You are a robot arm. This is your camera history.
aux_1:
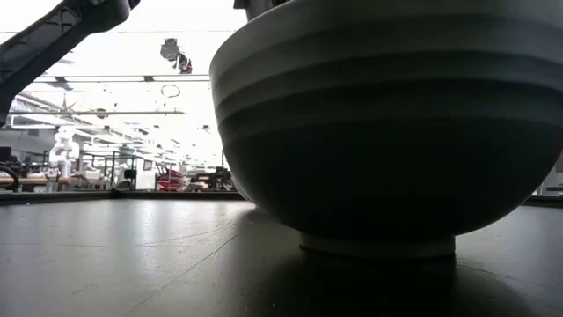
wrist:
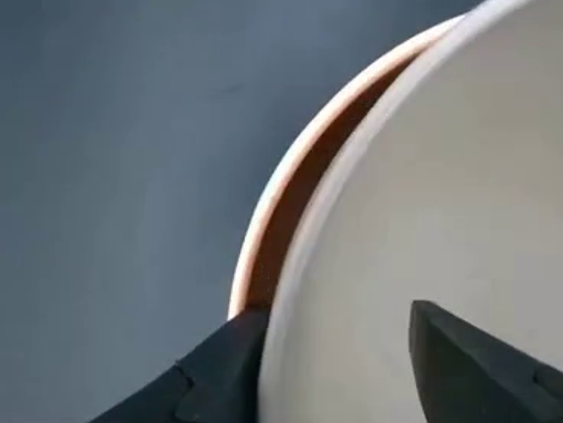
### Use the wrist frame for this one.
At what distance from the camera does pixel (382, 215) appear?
11.6cm

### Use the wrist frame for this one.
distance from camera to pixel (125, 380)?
28.0cm

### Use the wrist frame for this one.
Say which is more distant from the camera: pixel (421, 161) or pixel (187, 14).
pixel (187, 14)

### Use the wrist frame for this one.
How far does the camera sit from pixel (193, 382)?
6.8cm

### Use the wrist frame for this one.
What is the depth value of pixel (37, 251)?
27.2cm

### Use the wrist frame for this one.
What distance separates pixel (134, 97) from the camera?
26.1cm

